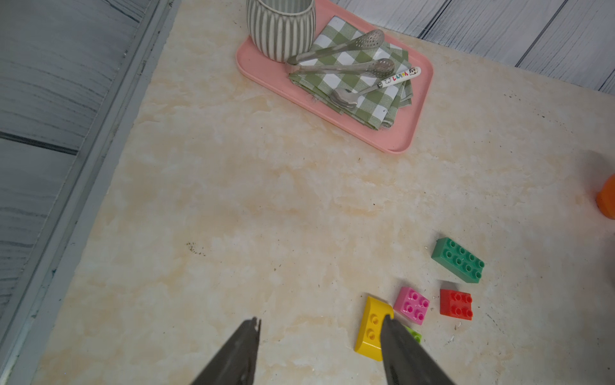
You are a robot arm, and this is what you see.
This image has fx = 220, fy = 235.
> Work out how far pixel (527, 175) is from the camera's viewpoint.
14.9 inches
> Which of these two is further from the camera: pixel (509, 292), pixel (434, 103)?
Pixel (434, 103)
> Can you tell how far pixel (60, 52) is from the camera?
10.3 inches
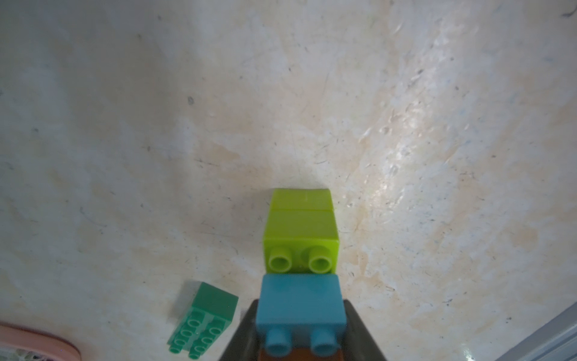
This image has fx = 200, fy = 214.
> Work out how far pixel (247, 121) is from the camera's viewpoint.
3.5 inches
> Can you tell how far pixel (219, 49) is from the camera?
3.0 inches
